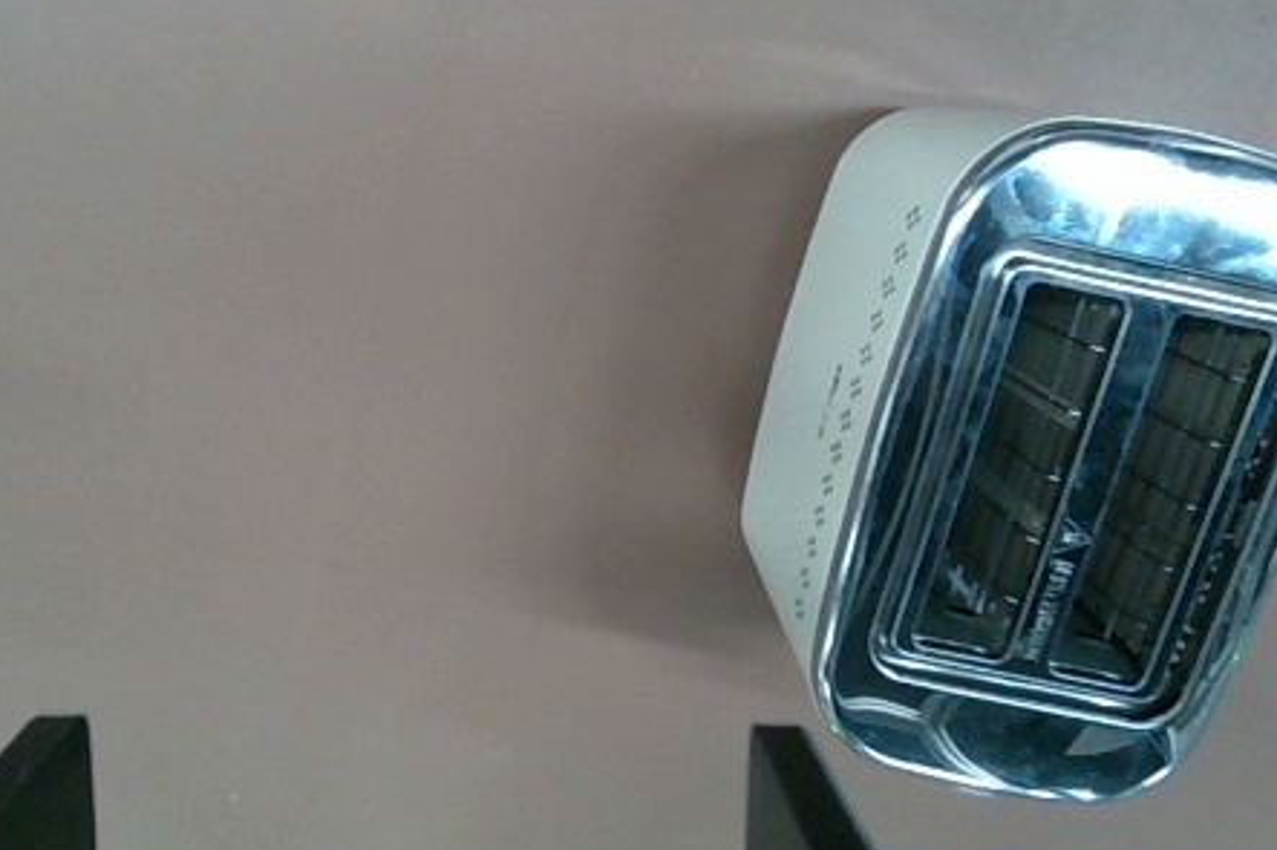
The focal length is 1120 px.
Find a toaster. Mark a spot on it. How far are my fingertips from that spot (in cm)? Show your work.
Where the fingertips would meet: at (430, 748), depth: about 16.4 cm
Toaster: at (1068, 344), depth: about 39.6 cm
Forward = object depth - fingertip depth = 39.6 - 16.4 = 23.2 cm
Right of the fingertips: about 21.2 cm
Down from the fingertips: about -5.9 cm
Total distance = sqrt(forward^2 + right^2 + down^2) = sqrt(23.2^2 + 21.2^2 + (-5.9)^2) = 32.0 cm
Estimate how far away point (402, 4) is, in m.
0.530
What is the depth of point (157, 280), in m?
0.565
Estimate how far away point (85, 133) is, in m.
0.549
